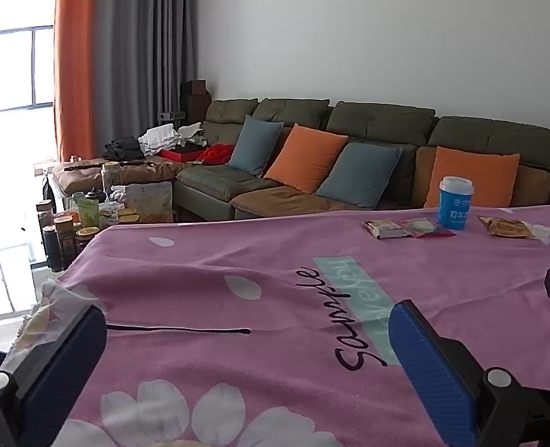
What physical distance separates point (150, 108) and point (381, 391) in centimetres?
385.3

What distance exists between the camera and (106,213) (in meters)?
1.12

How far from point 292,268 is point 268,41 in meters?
2.87

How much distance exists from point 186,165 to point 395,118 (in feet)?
5.01

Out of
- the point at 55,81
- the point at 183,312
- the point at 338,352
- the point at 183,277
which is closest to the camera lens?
the point at 338,352

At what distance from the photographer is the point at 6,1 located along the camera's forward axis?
2366mm

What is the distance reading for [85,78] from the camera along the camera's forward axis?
2953 mm

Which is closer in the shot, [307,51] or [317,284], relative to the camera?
[317,284]

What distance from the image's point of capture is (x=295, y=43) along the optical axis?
252.8 centimetres

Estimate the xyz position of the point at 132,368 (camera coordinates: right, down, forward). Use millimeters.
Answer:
(-98, 104, 218)

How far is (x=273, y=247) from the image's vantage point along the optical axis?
44.2cm

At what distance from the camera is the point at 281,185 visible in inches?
81.74

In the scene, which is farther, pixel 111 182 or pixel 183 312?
pixel 111 182

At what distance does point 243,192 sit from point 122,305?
1738mm

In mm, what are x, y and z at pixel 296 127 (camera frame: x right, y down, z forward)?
(140, -612, 2182)

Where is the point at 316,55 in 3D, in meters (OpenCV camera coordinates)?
(0.330, -1.244, 2.389)

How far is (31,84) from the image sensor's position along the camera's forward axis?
3.55m

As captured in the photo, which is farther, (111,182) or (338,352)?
(111,182)

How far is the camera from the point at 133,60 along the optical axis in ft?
10.56

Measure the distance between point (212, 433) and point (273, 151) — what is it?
7.358 feet

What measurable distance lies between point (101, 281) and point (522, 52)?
2025 millimetres

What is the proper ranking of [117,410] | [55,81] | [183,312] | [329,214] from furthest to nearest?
[55,81], [329,214], [183,312], [117,410]

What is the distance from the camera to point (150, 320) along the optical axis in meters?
0.28
